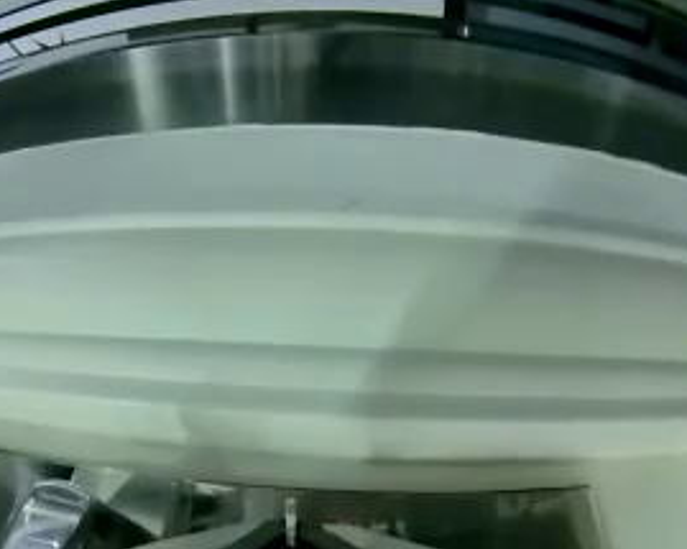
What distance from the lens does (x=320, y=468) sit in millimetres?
146

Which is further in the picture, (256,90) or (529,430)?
(256,90)

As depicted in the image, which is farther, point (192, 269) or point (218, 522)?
point (192, 269)

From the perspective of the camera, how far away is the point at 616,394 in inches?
6.32

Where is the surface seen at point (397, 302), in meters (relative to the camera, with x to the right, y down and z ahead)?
(0.024, 0.012, 0.169)

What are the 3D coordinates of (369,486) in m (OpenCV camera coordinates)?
(0.013, 0.086, 0.143)

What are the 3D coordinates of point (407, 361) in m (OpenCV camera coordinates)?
(0.027, 0.035, 0.155)

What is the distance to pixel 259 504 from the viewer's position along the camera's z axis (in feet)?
0.430

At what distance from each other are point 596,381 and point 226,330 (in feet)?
0.556

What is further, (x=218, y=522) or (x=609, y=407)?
(x=609, y=407)

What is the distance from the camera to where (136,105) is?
1.111 ft

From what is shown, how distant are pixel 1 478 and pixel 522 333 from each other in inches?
9.85

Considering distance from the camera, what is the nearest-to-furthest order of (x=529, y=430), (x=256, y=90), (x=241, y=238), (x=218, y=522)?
(x=218, y=522)
(x=529, y=430)
(x=241, y=238)
(x=256, y=90)

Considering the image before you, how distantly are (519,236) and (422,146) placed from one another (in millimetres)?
160

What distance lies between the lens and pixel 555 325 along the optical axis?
0.569 ft

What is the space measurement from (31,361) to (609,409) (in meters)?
0.266

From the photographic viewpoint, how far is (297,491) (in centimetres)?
13.8

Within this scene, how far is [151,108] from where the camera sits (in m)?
0.343

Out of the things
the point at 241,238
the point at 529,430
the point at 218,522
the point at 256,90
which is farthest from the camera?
the point at 256,90

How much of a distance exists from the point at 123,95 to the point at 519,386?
404 millimetres

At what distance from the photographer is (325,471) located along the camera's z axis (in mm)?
145

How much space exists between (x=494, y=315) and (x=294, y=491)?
0.379 ft

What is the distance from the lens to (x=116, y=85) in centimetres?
32.4
